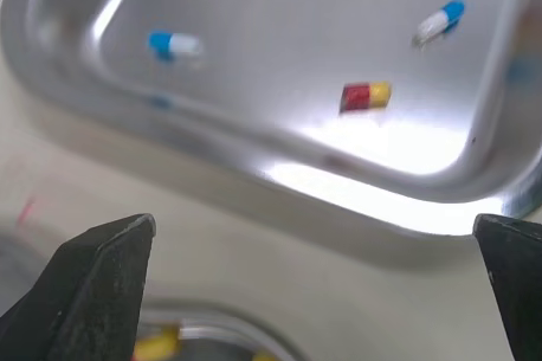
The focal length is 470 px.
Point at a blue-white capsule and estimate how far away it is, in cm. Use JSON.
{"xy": [446, 18], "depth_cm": 18.9}
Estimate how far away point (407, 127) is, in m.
0.181
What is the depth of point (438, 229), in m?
0.136
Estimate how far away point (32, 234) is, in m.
0.176
